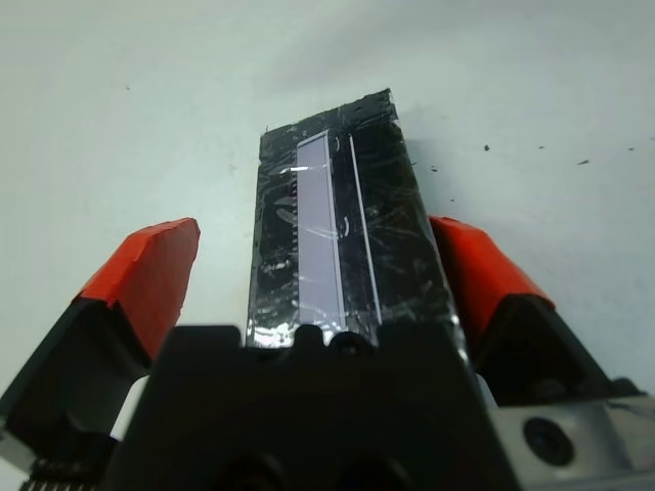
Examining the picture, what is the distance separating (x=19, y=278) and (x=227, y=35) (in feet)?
0.645

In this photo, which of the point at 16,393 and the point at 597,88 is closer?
the point at 16,393

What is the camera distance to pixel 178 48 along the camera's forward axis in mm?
194

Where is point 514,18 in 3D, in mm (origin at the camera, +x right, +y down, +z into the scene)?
(87, -100, 126)

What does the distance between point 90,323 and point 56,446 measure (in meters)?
0.025

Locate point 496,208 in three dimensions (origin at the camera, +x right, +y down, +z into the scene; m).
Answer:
(0.068, -0.017, 0.111)

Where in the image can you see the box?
[343,240]

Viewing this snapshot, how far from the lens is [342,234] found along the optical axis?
0.094 m

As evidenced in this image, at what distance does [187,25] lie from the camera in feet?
0.648

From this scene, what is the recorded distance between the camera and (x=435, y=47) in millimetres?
135

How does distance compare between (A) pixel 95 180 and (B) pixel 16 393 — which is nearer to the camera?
(B) pixel 16 393

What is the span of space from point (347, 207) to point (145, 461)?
0.260ft

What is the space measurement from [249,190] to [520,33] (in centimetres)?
13.3

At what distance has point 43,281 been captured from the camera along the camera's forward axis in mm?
181

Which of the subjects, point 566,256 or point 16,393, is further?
point 566,256

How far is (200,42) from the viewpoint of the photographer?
18.9cm

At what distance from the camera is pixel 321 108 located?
0.482 feet

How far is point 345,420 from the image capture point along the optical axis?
45 millimetres
